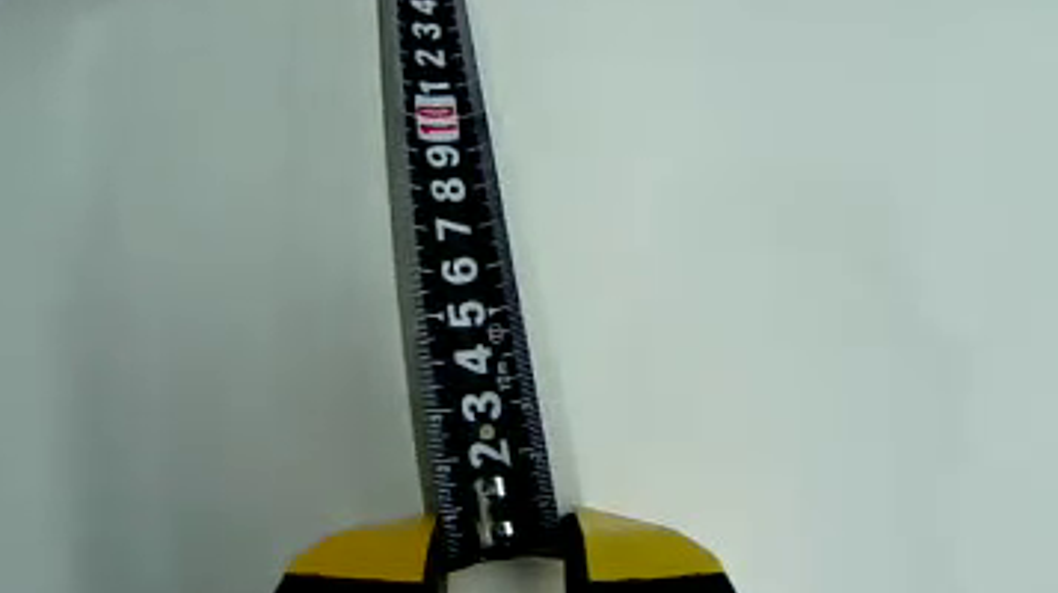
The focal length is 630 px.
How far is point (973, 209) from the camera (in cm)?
15.1
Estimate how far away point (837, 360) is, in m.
0.137
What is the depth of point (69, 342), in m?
0.145
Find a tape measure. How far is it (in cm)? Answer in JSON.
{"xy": [472, 369], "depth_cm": 12.9}
